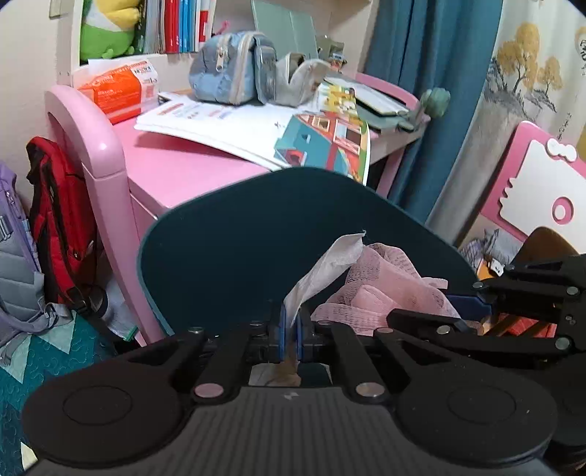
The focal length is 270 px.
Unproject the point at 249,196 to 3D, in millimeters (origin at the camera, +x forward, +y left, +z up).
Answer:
(232, 36, 41)

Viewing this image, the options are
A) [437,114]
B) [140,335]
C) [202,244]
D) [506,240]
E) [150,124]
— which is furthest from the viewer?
[506,240]

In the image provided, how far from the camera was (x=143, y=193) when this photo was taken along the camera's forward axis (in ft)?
0.672

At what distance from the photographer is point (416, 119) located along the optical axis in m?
0.568

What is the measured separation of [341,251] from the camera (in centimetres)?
13.6

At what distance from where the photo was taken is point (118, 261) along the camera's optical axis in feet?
0.826

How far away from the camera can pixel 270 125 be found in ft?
0.967

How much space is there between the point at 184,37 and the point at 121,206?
0.404 m

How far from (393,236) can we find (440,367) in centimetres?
20.8

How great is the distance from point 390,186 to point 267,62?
40.47 inches

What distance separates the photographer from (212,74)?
0.298 metres

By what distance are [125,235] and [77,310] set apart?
13.15 inches

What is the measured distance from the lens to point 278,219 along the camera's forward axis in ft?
0.905

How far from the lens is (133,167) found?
225 millimetres

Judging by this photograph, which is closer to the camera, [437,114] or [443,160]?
[437,114]

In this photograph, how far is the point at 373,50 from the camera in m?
0.943

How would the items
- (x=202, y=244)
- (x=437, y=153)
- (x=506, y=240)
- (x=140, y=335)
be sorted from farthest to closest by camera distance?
(x=437, y=153) > (x=506, y=240) > (x=140, y=335) > (x=202, y=244)

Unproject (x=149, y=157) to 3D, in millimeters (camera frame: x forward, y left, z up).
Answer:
(245, 144, 89)

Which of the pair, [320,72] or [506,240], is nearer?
[320,72]

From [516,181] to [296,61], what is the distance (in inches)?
38.25

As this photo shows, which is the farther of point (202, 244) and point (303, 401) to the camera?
point (202, 244)

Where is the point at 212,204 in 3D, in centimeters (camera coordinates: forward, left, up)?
(20.5, 6.1, 3.1)

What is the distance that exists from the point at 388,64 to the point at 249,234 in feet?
3.639
